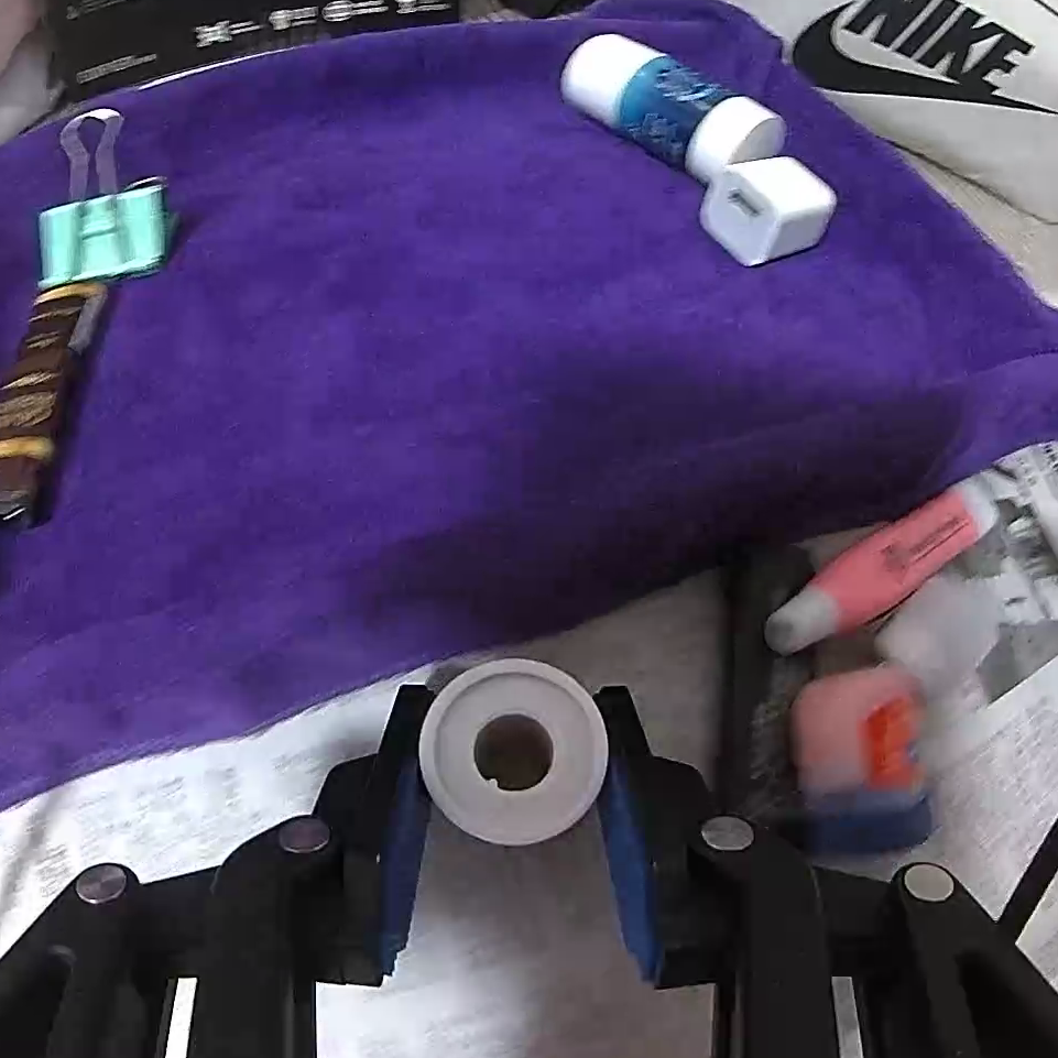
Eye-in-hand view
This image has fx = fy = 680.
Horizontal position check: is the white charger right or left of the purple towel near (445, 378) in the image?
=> Right.
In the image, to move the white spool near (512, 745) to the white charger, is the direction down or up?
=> Up.
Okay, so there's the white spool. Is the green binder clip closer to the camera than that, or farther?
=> Farther.
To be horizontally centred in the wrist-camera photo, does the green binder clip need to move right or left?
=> Right.
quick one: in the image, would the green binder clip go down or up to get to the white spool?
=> Down.
